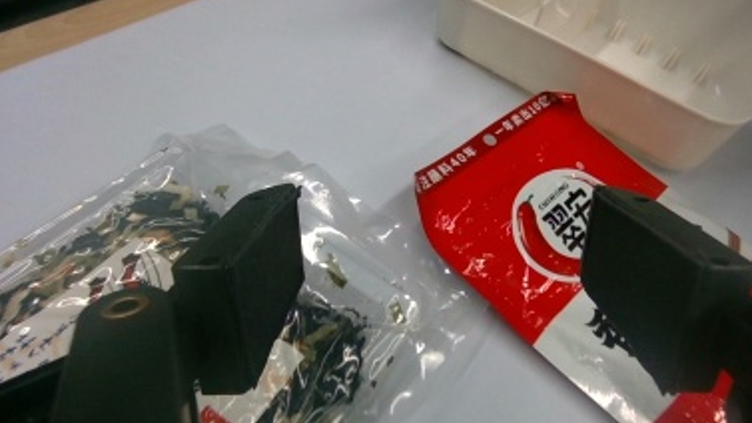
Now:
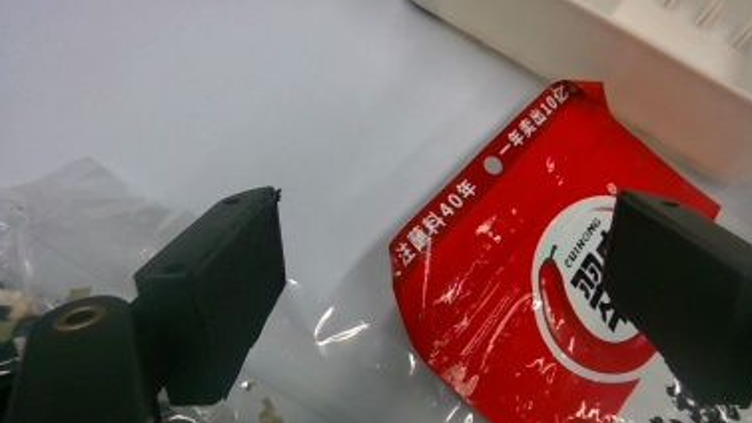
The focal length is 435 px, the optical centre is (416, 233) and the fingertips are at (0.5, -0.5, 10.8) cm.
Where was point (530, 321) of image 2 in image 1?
[509, 236]
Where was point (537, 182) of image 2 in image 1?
[522, 154]
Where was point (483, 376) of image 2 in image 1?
[475, 264]
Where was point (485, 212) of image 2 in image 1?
[482, 167]
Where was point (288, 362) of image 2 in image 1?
[344, 240]
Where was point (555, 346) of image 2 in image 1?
[526, 254]
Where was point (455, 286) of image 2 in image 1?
[458, 207]
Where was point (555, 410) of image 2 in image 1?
[525, 292]
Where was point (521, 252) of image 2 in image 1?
[506, 194]
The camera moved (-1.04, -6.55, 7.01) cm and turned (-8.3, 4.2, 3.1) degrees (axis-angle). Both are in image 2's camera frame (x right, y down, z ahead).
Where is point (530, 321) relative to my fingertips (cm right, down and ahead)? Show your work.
Same point in image 1: (509, 236)
Lens distortion: small
Corrected for the turn = (509, 236) rotated by (8.3, -4.2, -3.1) degrees = (475, 169)
Disparity in y = 169 - 321 = -152 px
Pixels from centre = 169 - 233 = -64 px
Depth = (focal length * move down - pixels from centre * move ahead) / disparity = (435 * (-6.55) - (-64) * 7.01) / (-152) = (-2849.25 - (-448.64)) / (-152) = -2400.61 / (-152) = 15.8 cm
Right of the camera = (x - centre x) * depth / focal length = (530 - 416) * 15.8 / 435 = 4.1 cm
Down from the camera = (y - centre y) * depth / focal length = (321 - 233) * 15.8 / 435 = 3.2 cm
From the fingertips = (right, down, depth) - fingertips = (4.1, 3.2, 15.8) - (0.5, -0.5, 10.8) = (3.6, 3.7, 5.0) cm
Would closing now pinch that exact spot? no
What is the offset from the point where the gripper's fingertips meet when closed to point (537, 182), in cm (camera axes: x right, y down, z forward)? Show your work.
Same point in image 1: (522, 154)
Lens distortion: small
Corrected for the turn = (522, 154) rotated by (8.3, -4.2, -3.1) degrees = (486, 83)
Disparity in y = 83 - 182 = -99 px
Pixels from centre = 83 - 233 = -150 px
Depth = (focal length * move down - pixels from centre * move ahead) / disparity = (435 * (-6.55) - (-150) * 7.01) / (-99) = (-2849.25 - (-1051.5)) / (-99) = -1797.75 / (-99) = 18.2 cm
Right of the camera = (x - centre x) * depth / focal length = (537 - 416) * 18.2 / 435 = 5.1 cm
Down from the camera = (y - centre y) * depth / focal length = (182 - 233) * 18.2 / 435 = -2.1 cm
From the fingertips = (right, down, depth) - fingertips = (5.1, -2.1, 18.2) - (0.5, -0.5, 10.8) = (4.6, -1.6, 7.4) cm
Would closing now pinch that exact spot? no
